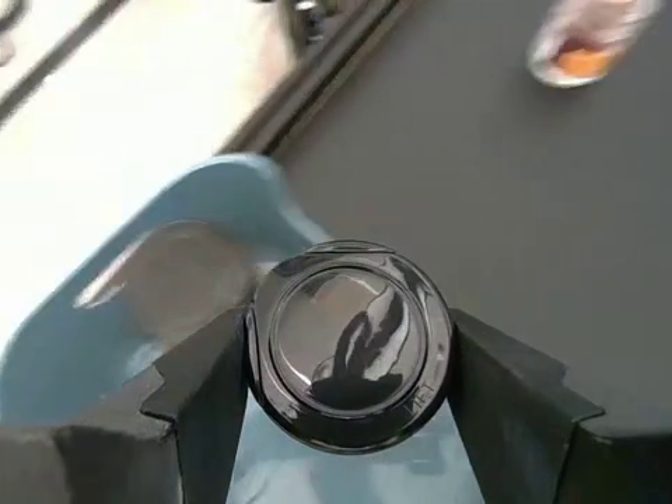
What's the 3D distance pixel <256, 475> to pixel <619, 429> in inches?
7.9 inches
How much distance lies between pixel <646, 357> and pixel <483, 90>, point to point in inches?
7.0 inches
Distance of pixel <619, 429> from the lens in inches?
2.4 inches
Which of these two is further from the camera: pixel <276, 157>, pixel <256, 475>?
pixel <276, 157>
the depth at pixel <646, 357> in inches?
9.6 inches
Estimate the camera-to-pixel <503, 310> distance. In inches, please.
9.8 inches
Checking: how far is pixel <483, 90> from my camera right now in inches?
11.5 inches
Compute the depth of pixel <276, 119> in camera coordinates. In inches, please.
10.5 inches
